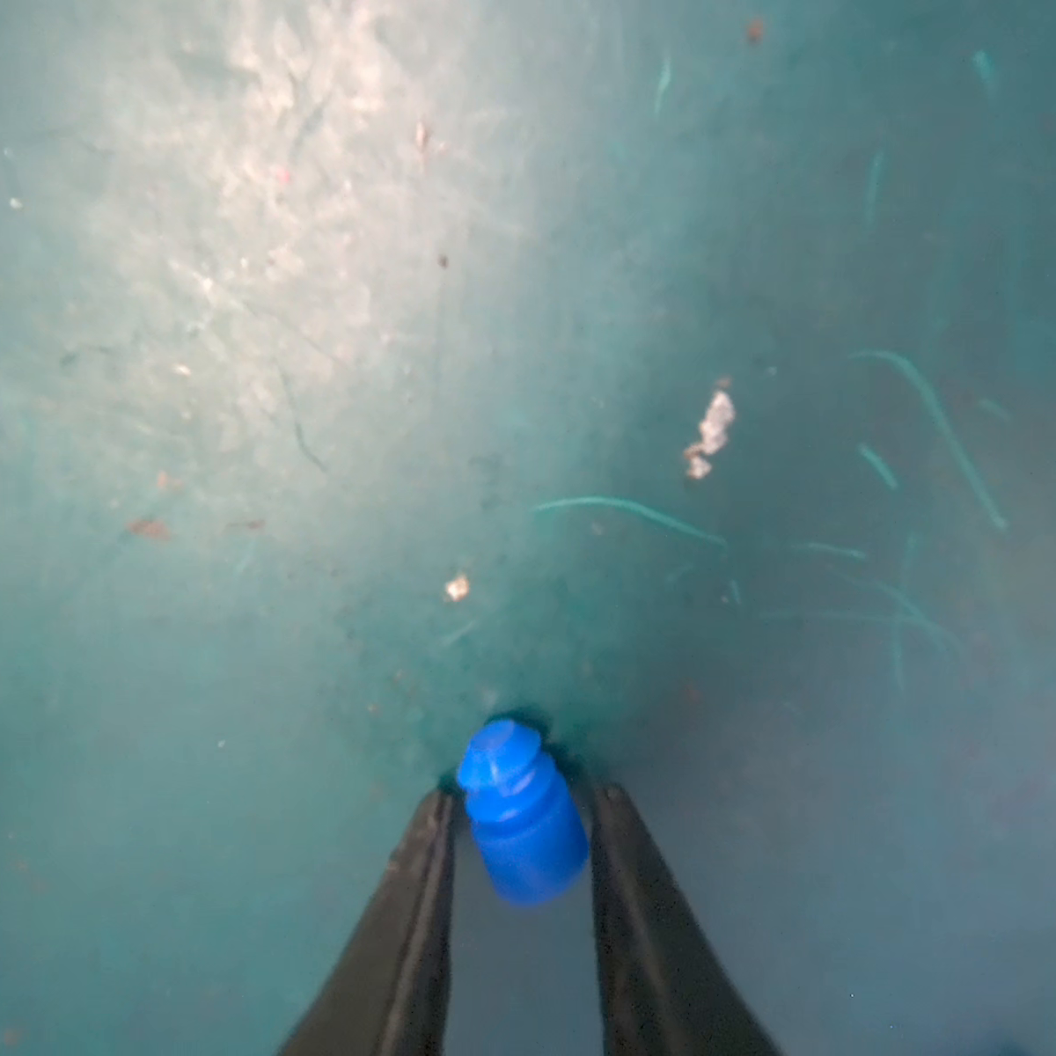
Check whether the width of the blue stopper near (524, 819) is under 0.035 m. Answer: yes
